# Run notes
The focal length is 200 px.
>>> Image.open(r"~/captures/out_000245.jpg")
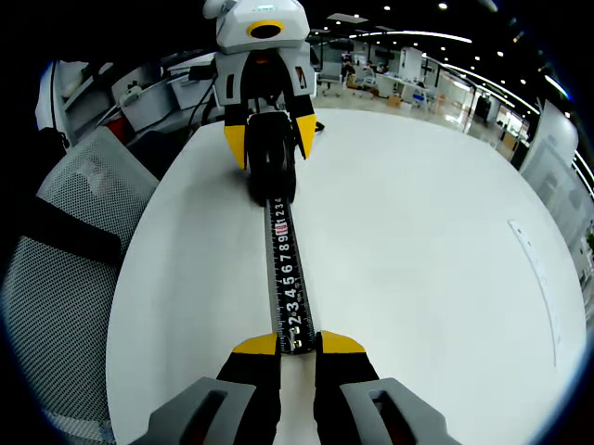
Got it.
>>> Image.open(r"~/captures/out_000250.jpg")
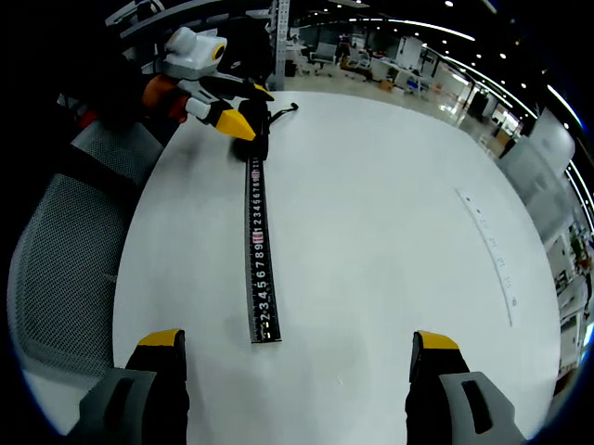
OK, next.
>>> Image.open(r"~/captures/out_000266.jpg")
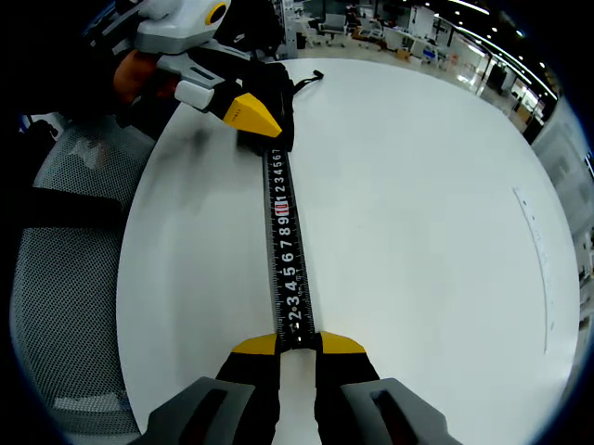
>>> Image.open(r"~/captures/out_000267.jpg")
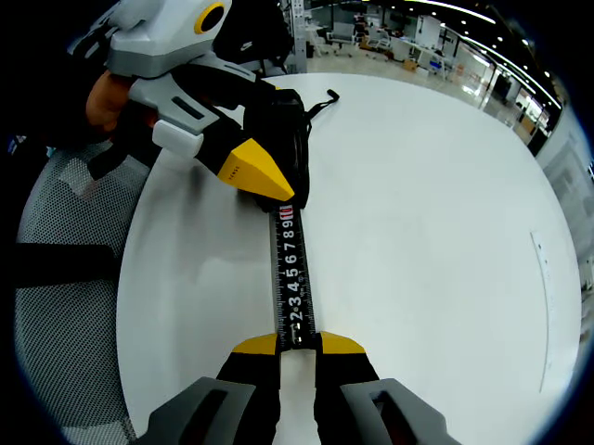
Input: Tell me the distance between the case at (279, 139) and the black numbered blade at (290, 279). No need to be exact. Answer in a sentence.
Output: The distance from the case at (279, 139) to the black numbered blade at (290, 279) is 4 inches.
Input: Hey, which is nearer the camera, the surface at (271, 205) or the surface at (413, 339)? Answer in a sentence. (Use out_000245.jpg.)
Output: Between the surface at (413, 339) and the surface at (271, 205), the nearer to the camera turns out to be the surface at (413, 339).
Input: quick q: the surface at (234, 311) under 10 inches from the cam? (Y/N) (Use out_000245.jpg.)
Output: Y
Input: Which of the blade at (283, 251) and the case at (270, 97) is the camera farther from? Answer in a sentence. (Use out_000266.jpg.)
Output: Seen from the camera, of the blade at (283, 251) and the case at (270, 97) the further one is the case.
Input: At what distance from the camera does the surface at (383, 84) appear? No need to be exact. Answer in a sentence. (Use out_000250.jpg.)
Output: The surface at (383, 84) appears at a camera distance of 110 inches.
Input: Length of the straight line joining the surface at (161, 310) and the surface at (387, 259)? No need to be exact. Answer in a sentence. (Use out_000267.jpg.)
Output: The vector from the surface at (161, 310) to the surface at (387, 259) has a length of 8 inches.
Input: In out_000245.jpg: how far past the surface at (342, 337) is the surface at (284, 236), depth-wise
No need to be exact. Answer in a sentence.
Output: The front-to-back separation from the surface at (342, 337) back to the surface at (284, 236) is 3 inches.
